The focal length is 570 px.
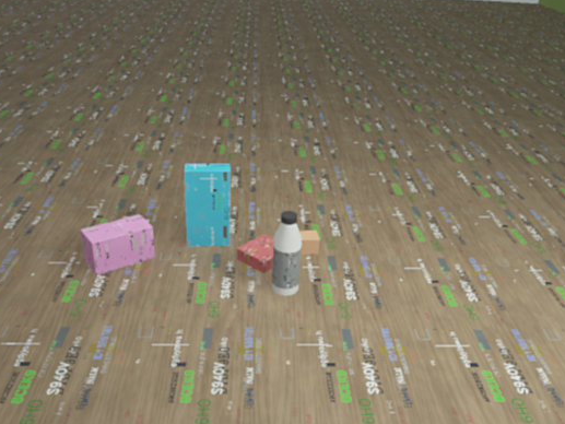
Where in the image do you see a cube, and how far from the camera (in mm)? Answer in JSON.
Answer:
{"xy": [309, 243], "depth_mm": 1205}

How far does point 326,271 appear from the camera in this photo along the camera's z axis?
3.822ft

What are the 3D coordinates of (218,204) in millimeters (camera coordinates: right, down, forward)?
(-134, -15, 1186)

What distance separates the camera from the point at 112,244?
3.637 feet

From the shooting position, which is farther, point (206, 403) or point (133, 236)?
point (133, 236)

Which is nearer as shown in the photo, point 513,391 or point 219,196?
point 513,391

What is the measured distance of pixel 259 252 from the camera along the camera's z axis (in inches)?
45.79

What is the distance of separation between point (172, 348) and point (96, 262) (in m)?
0.270

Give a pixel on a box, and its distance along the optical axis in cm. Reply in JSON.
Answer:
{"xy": [257, 254], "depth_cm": 115.9}

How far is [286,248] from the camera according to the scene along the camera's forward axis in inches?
40.83

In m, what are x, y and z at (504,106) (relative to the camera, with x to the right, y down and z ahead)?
(0.891, -0.424, 2.273)

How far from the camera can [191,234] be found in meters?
1.212

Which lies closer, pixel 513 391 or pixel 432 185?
pixel 513 391

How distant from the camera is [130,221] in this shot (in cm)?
116.3

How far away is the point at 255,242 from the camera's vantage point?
3.938ft

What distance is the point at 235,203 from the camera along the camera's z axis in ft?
4.632

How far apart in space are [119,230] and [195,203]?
157 millimetres

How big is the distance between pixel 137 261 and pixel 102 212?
241 mm

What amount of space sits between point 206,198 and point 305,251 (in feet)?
0.781
